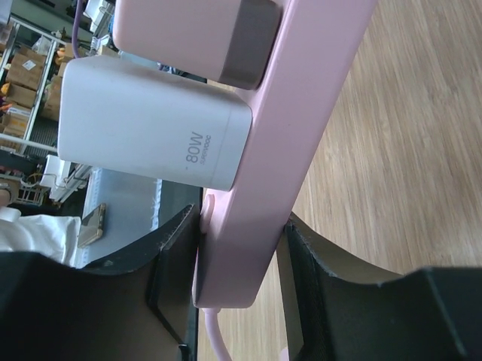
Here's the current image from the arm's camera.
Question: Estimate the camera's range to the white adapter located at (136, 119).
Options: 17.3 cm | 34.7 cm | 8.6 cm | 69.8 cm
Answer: 8.6 cm

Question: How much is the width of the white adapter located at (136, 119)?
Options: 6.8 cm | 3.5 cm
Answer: 3.5 cm

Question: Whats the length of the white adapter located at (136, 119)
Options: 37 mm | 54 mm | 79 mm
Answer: 54 mm

